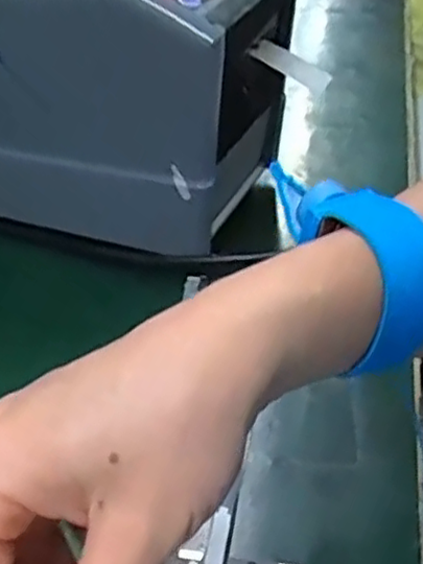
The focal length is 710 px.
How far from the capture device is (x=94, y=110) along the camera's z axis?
1.184ft

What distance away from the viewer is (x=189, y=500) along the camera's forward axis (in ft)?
0.493

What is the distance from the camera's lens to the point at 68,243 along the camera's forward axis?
0.402 meters

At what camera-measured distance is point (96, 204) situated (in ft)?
1.246

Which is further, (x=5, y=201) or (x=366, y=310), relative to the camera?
(x=5, y=201)

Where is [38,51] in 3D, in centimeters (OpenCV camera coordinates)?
(-8.0, -10.4, 35.1)

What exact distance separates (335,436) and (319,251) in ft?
0.425

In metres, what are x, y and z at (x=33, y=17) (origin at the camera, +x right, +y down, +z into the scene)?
(-0.079, -0.115, 0.340)

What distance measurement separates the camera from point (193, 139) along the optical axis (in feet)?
1.154

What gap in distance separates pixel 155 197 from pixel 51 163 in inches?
2.36

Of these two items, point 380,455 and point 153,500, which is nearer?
point 153,500

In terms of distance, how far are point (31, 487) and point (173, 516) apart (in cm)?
3.1

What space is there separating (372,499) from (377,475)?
0.036ft

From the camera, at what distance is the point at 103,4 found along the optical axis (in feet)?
1.059

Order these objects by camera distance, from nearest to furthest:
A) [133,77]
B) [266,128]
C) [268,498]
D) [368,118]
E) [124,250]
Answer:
1. [268,498]
2. [133,77]
3. [124,250]
4. [266,128]
5. [368,118]

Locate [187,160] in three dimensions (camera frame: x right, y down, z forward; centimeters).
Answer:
(-1.2, -5.8, 36.1)

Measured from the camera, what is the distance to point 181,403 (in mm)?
149

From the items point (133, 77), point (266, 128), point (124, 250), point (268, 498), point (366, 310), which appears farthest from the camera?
point (266, 128)

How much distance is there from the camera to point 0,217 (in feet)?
1.365

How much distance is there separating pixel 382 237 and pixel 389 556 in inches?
5.02

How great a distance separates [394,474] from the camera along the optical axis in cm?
27.2

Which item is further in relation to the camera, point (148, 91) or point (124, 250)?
point (124, 250)
